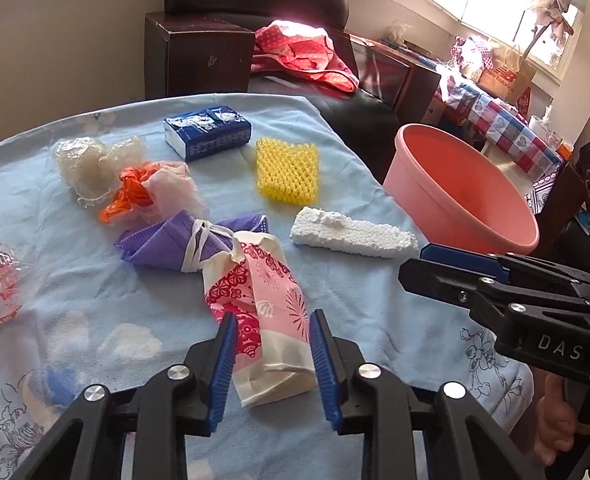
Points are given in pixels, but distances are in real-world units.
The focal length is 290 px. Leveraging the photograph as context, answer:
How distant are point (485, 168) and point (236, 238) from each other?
1.332 ft

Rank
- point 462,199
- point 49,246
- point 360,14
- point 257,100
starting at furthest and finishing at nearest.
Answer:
1. point 360,14
2. point 462,199
3. point 257,100
4. point 49,246

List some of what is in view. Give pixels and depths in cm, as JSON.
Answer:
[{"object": "crinkled pink packet", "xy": [266, 304], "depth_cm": 12.8}]

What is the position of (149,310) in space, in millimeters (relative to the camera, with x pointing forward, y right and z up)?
(152, -88, -42)

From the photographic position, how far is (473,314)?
116mm

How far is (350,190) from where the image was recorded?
272mm

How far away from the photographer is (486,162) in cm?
35.8

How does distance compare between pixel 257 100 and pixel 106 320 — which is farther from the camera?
pixel 257 100

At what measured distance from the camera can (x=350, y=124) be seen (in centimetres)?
78.5

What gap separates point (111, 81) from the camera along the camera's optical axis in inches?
35.13

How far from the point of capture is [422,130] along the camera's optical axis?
355 millimetres

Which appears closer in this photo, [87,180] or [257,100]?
[87,180]

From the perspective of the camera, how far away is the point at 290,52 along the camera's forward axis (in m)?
0.802

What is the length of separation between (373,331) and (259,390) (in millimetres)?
86

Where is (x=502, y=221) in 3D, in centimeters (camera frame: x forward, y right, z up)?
(34.6, 31.3, 3.0)

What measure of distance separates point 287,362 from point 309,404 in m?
0.047

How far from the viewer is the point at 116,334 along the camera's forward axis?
136mm

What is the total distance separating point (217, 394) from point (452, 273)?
0.120 metres
